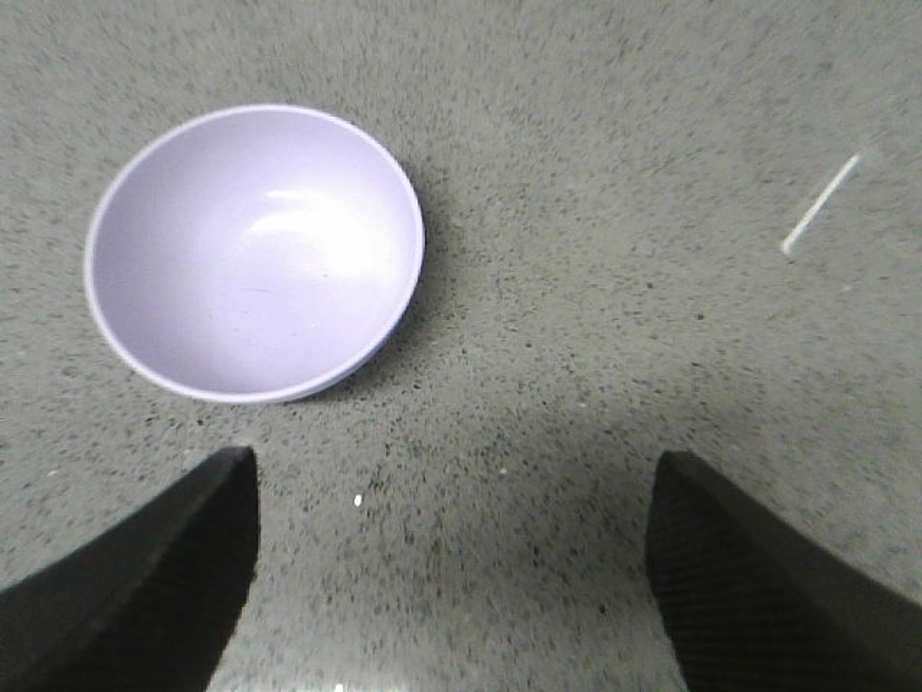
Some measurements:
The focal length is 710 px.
- TCP to the bowl along tool axis: 230 mm
- side offset the bowl: 95 mm to the left
